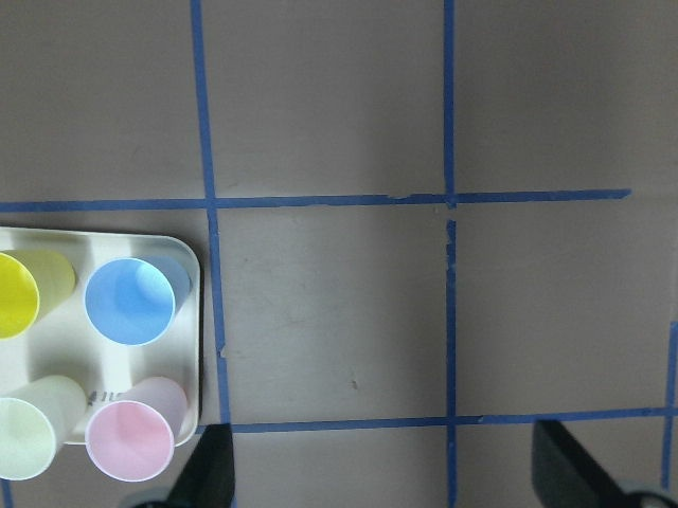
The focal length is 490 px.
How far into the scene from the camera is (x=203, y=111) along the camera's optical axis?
18.70 inches

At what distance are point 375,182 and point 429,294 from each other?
0.129 metres

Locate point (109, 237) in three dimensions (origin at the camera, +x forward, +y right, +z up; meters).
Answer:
(0.486, -0.230, 0.018)

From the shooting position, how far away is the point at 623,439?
21.23 inches

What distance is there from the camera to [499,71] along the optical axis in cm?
47.8

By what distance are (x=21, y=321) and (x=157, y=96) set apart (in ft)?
0.792

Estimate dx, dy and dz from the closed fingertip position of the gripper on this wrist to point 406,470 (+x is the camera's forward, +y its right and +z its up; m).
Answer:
(0.376, 0.058, -0.177)

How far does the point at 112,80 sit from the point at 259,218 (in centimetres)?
18.9

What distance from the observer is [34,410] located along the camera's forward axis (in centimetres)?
43.1

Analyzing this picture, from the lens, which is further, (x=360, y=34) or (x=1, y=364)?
(x=1, y=364)

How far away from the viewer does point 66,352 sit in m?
0.501

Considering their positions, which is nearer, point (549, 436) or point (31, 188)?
point (549, 436)

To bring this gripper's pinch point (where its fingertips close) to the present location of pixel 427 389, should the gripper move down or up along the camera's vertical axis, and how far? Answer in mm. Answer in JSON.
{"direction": "down", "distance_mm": 86}

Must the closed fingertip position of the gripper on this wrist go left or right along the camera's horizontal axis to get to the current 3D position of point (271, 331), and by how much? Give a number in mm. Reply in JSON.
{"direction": "left", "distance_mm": 85}

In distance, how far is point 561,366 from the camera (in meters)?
0.525

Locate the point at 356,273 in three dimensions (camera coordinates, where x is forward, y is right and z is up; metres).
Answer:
(0.503, 0.015, -0.018)

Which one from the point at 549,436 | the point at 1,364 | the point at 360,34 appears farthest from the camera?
the point at 1,364

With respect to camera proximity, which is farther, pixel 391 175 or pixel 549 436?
pixel 391 175

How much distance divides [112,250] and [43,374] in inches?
5.92

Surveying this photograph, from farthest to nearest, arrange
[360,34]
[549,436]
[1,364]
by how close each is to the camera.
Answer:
[1,364] > [360,34] > [549,436]

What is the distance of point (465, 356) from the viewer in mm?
520

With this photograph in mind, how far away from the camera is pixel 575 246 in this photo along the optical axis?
506 millimetres

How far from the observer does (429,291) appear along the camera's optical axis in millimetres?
508

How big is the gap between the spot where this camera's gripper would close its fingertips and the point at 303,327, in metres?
0.354

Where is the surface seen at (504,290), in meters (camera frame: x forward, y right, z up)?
(0.510, 0.169, -0.036)

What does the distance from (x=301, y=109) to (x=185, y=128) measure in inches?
4.47

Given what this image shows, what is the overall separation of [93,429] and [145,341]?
95mm
